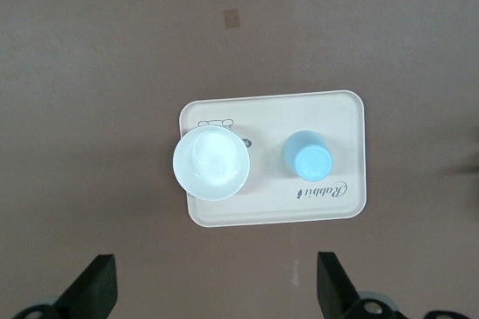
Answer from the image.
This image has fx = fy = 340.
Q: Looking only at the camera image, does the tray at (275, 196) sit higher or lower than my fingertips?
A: higher
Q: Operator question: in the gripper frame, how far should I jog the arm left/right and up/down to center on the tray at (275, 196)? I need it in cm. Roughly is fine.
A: 7cm to the right, 9cm down
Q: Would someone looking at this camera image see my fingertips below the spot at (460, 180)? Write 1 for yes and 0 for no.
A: 1
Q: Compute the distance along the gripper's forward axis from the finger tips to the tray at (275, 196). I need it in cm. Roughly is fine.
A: 42cm
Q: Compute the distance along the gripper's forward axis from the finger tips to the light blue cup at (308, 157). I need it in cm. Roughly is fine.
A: 33cm
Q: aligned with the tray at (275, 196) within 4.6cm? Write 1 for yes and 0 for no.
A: 0
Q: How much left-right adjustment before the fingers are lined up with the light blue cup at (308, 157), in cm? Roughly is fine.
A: 11cm to the right
